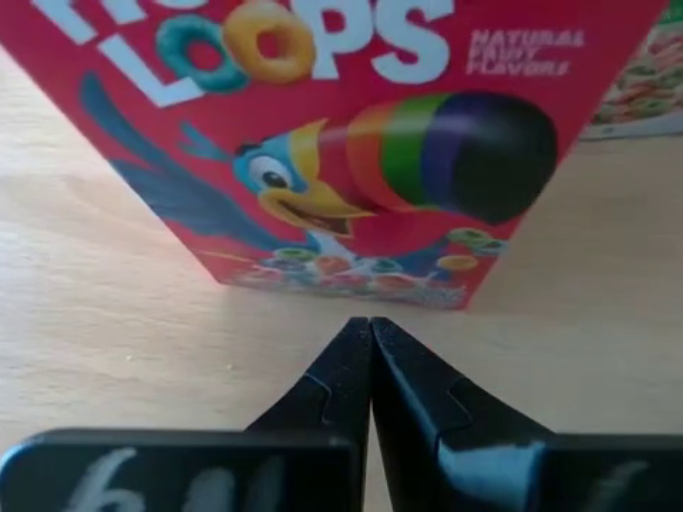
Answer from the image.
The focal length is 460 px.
**Give me the range from the camera to the plywood shelf seen at (x=30, y=270). Measure in cm. Tell me briefly.**
14.5 cm or so.

**I need to know which is nearer the camera, the spot at (x=46, y=428) or the spot at (x=461, y=394). Answer in a sentence.**
The spot at (x=461, y=394) is the nearer one.

**Going by depth from the camera, is the spot at (x=255, y=266) the nearer one relative to the spot at (x=474, y=411)? Reply YES or NO.**
NO

**Distance of the spot at (x=522, y=152) from the lens? Measure in cm. Answer in a sentence.**
The depth is 6.2 cm.

**distance from camera to the spot at (x=404, y=171)? Measure in cm. Tell me briefly.**
6.9 cm or so.

**What's the depth to the spot at (x=463, y=152)? Measure in cm. Tell me briefly.**
Depth: 6.4 cm.

